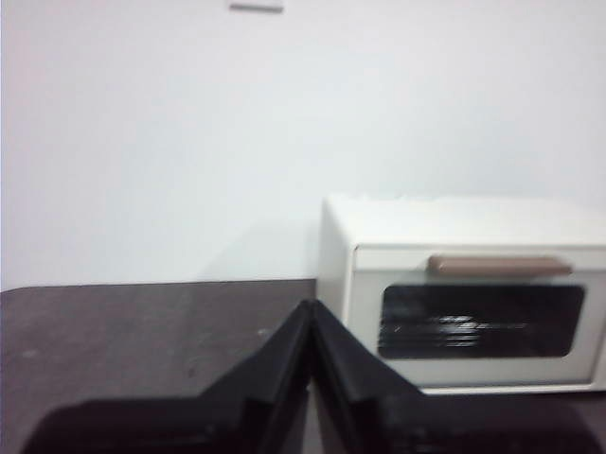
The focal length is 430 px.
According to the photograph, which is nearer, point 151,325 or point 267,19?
point 151,325

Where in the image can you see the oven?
[473,303]

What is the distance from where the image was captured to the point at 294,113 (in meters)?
0.713

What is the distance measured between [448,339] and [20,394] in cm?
46.5

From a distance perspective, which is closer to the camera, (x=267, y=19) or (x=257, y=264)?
(x=267, y=19)

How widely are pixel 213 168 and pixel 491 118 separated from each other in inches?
19.40

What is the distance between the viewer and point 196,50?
2.186 feet

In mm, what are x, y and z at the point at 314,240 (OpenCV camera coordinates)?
(9, 24, 783)

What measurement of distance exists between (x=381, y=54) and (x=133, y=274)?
0.558 meters

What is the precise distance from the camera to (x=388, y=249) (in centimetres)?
41.7

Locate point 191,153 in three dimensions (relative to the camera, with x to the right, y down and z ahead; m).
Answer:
(-0.194, -0.122, 0.707)

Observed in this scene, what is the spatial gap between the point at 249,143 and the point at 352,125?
0.582 feet

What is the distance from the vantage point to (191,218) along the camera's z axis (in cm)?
73.6

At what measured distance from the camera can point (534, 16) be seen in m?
0.721

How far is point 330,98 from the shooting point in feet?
2.343

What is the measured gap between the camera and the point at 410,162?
76.4 cm

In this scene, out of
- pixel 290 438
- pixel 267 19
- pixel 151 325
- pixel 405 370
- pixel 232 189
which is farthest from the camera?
pixel 232 189

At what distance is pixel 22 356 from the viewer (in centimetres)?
53.3
